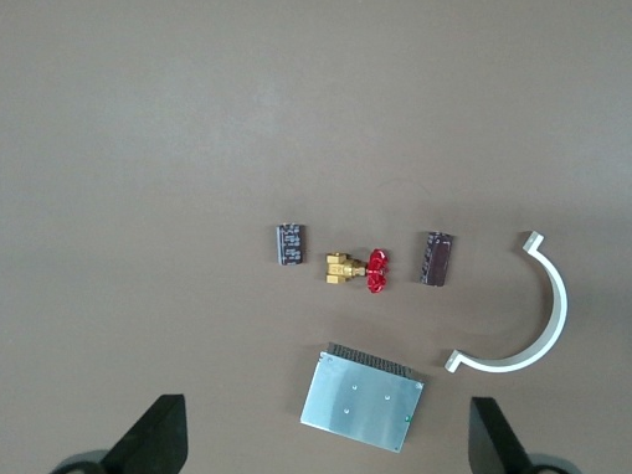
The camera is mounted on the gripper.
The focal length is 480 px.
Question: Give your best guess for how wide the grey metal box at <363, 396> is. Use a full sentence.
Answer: Width-wise, the grey metal box at <363, 396> comes in at 5.0 inches.

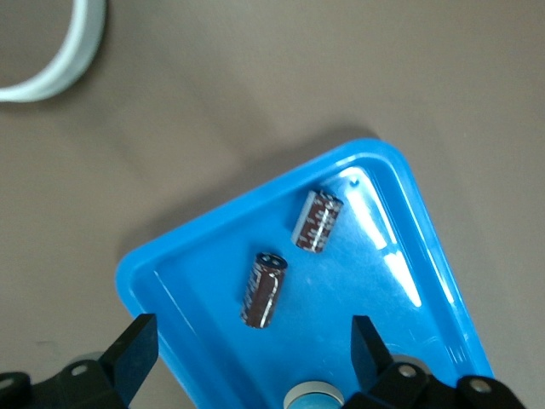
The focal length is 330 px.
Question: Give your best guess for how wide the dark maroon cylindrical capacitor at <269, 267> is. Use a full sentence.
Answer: Width-wise, the dark maroon cylindrical capacitor at <269, 267> comes in at 1.1 inches.

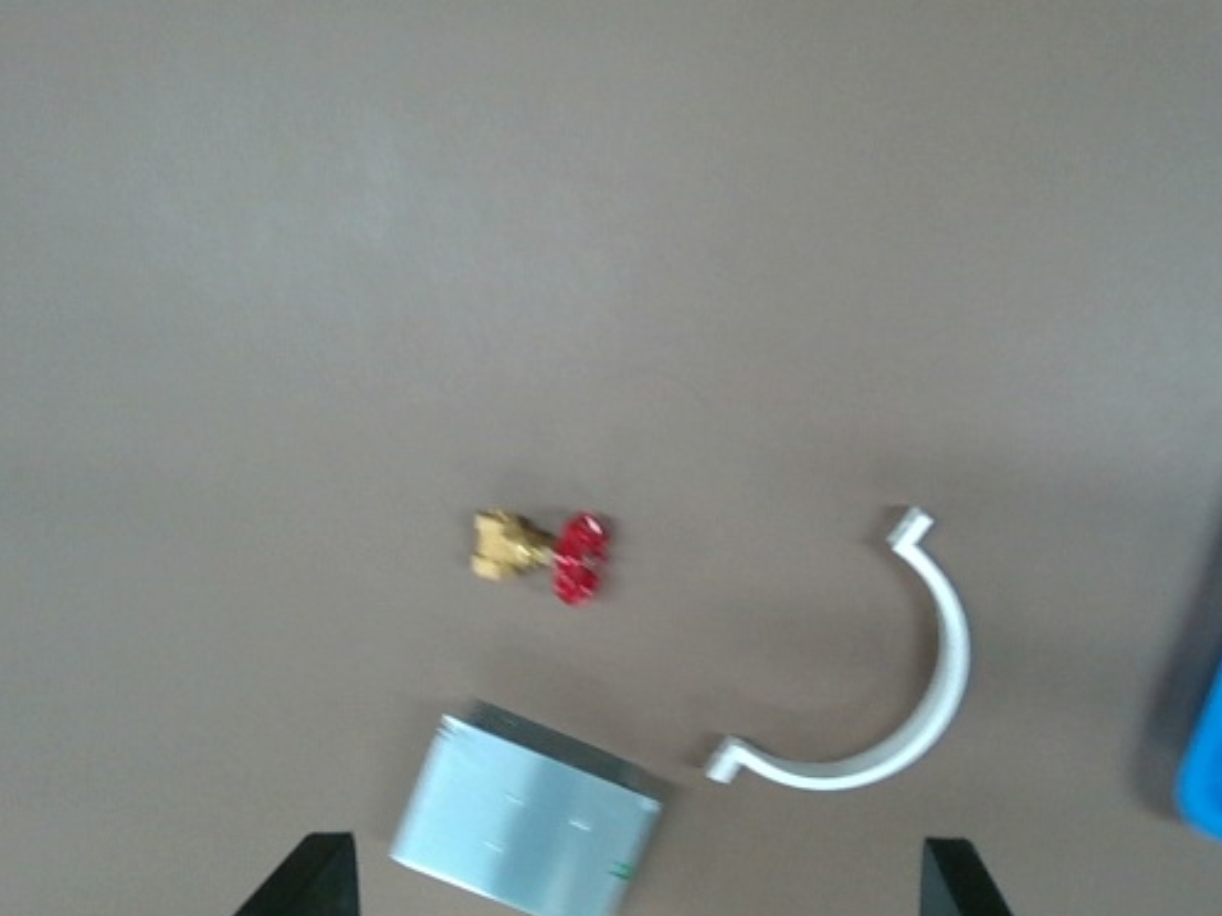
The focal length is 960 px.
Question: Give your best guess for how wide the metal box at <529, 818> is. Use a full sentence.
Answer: Width-wise, the metal box at <529, 818> comes in at 5.2 inches.

